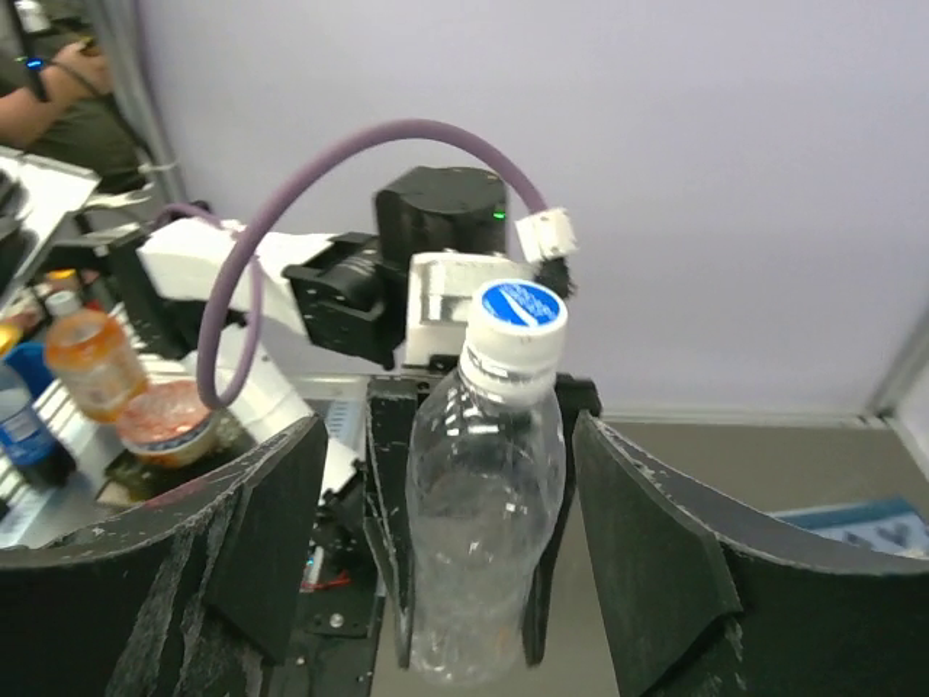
**If every pixel's x is replaced by image width minus x, does the white cap at (517, 323) then sit to the left or right of the orange bottle at (92, 356)?**
Left.

**If the white cap at (517, 323) had been mistakenly moved to exactly where the orange bottle at (92, 356) is, which way would it need to go back in the image, left or right?**
Right.

